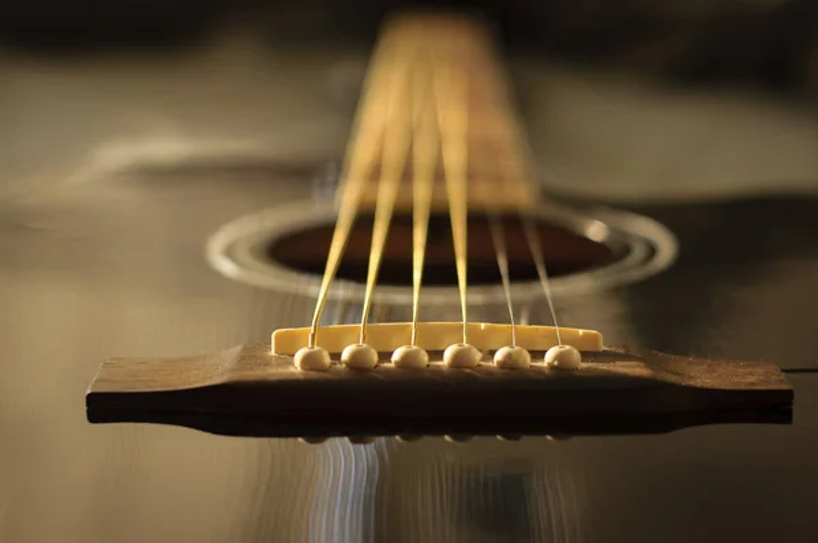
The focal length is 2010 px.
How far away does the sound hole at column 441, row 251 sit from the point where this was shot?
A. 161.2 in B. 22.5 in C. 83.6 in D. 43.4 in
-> B.
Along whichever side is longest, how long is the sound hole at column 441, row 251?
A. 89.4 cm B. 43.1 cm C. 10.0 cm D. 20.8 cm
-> C.
